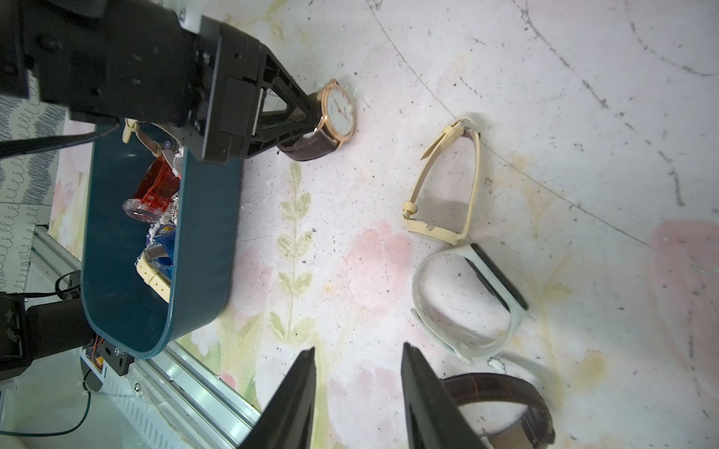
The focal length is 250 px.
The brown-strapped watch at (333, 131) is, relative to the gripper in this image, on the left.
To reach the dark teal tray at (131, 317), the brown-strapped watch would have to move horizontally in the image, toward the left.
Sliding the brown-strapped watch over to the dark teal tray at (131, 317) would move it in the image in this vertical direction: down.
